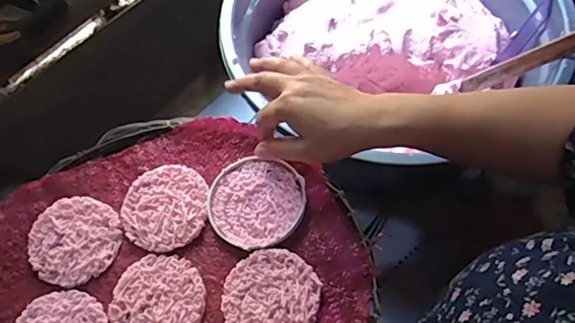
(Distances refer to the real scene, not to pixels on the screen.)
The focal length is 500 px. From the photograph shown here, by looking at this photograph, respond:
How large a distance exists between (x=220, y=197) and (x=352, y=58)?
1.061ft

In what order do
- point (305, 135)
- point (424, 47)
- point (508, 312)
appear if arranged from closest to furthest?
point (508, 312) < point (305, 135) < point (424, 47)

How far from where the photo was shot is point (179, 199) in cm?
45.8

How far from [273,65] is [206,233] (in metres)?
0.164

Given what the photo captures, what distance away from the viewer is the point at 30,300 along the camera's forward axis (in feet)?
1.412

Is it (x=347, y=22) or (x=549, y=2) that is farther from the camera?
(x=347, y=22)

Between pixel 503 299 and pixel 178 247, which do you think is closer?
pixel 503 299

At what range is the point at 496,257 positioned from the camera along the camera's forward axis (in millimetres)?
365

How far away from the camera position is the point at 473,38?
65.4 cm

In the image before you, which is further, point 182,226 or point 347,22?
point 347,22

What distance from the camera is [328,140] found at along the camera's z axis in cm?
40.0

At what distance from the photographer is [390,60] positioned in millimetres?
690

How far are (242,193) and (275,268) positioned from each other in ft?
0.249

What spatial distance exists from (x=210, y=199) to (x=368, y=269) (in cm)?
15.4

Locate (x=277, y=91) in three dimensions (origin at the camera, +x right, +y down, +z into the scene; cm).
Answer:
(-0.9, -6.1, 43.5)

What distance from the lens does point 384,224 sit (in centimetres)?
65.0

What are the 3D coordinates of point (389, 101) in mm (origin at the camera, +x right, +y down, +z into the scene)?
(81, -48, 398)

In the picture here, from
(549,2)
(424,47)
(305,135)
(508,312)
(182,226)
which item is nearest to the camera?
(508,312)

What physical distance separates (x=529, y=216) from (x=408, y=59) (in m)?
0.256

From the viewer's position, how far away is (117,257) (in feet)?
1.456

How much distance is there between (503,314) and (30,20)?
2.056 ft

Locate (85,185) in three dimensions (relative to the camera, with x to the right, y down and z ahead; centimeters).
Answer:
(-19.2, 2.2, 47.3)

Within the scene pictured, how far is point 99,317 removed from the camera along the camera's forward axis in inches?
16.42
